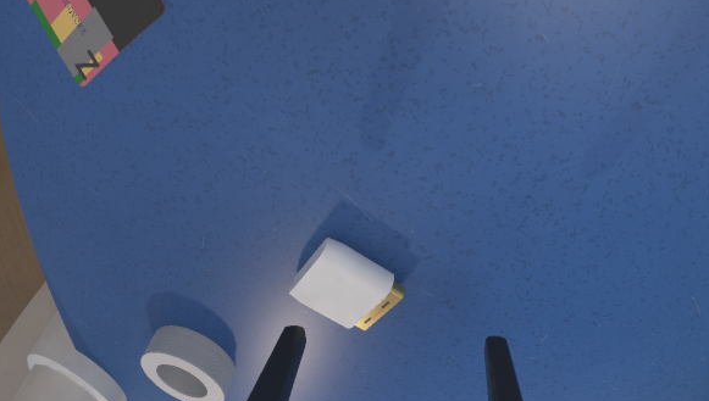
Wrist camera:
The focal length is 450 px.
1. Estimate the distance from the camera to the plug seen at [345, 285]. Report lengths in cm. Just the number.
16.7
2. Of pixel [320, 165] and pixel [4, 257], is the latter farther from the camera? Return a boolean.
true
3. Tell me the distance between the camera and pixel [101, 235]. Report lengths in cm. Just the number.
19.9
